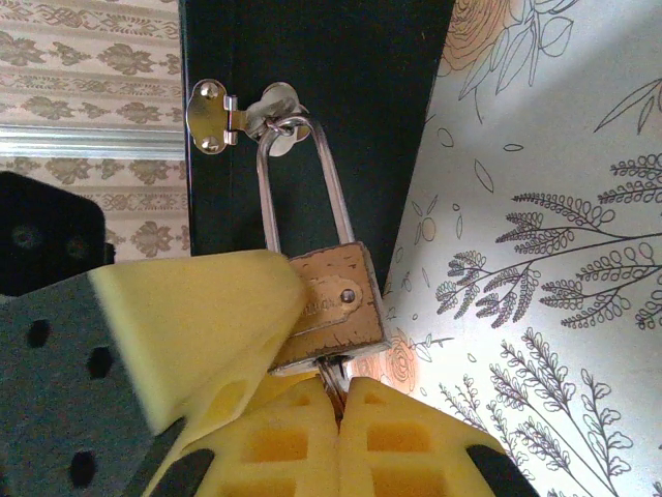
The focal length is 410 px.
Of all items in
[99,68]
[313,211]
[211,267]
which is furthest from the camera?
[99,68]

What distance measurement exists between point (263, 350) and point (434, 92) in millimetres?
113

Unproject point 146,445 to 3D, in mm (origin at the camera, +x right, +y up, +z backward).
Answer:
(-30, -31, -63)

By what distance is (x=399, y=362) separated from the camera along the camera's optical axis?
18.1 cm

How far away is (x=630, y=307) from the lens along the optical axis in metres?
0.084

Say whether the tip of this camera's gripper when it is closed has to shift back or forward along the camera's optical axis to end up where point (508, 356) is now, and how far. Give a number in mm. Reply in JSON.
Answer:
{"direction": "forward", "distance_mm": 24}

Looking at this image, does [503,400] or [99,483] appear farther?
[503,400]

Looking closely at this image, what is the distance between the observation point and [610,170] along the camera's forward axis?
0.086 meters

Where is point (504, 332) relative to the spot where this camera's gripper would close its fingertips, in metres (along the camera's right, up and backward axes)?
(0.049, 0.011, -0.025)

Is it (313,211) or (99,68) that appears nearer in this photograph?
(313,211)

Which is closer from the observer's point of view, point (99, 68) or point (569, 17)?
point (569, 17)

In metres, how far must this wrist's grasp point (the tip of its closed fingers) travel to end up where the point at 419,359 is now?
0.080

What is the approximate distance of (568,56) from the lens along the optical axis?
94 millimetres

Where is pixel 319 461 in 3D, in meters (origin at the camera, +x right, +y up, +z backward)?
(-0.002, -0.032, -0.061)

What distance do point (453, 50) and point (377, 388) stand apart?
0.112 m

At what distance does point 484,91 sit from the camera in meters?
0.121

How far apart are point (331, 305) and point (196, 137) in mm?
68

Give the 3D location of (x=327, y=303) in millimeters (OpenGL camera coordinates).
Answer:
(-1, -12, -88)

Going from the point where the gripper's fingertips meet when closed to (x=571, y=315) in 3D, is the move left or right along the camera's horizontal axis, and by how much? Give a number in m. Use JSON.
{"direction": "right", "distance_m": 0.056}

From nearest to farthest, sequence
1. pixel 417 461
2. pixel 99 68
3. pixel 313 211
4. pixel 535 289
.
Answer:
pixel 417 461, pixel 535 289, pixel 313 211, pixel 99 68

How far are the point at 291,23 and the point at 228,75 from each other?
0.081 feet

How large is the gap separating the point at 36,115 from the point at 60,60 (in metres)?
0.168

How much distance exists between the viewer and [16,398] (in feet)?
0.244

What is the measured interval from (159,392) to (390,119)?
120 mm

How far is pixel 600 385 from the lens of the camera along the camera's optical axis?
0.091m

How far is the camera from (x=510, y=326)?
116 millimetres

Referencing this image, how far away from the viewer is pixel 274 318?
80mm
